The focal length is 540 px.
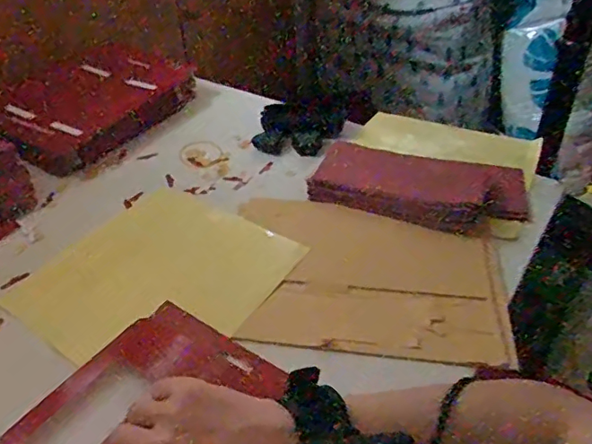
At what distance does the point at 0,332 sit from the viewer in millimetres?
473

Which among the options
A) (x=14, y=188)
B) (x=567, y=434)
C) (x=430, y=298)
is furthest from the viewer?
(x=14, y=188)

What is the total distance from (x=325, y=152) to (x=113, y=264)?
0.286 metres

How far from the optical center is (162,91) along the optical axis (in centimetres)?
75.6

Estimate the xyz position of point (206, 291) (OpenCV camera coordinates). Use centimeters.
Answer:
(-8.4, 6.6, 50.7)

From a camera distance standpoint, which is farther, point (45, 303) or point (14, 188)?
point (14, 188)

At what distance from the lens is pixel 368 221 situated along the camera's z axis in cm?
58.0

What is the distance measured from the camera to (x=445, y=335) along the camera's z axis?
46.0 cm

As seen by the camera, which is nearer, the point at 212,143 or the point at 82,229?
the point at 82,229

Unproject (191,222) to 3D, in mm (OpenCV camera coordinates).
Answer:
(-115, 0, 586)

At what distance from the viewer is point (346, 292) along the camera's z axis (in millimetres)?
501

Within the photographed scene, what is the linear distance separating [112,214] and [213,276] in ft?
0.524

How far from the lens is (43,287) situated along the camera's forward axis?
515 millimetres

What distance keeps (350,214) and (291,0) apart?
1.603 feet

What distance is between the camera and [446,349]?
44.9cm

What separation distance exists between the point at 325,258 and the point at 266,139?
0.212 meters

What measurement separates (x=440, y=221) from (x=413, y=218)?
0.091ft

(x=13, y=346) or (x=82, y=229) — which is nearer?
(x=13, y=346)

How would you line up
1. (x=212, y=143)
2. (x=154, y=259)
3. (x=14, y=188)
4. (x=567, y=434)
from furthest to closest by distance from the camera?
1. (x=212, y=143)
2. (x=14, y=188)
3. (x=154, y=259)
4. (x=567, y=434)

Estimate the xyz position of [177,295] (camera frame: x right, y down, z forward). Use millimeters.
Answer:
(-112, 69, 502)

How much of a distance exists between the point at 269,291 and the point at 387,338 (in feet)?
0.378

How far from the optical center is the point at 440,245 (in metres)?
0.546

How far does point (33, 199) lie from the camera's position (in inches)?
23.86
